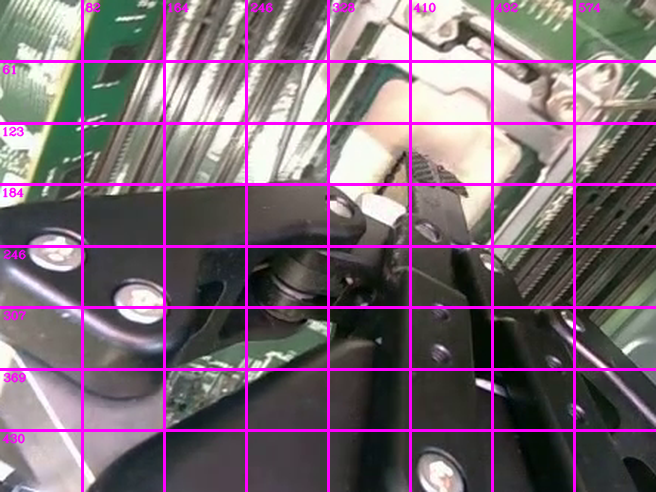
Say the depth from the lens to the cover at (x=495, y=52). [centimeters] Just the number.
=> 14.4
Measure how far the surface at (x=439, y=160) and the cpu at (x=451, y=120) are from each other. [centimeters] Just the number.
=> 1.2
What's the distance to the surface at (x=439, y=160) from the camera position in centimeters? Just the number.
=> 15.6
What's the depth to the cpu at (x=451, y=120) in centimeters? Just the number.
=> 15.0
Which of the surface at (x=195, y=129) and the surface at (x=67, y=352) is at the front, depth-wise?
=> surface at (x=67, y=352)
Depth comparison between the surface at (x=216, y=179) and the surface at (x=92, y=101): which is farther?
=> surface at (x=216, y=179)
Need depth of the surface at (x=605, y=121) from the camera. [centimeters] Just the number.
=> 15.5
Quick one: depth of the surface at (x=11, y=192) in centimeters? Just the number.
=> 17.9
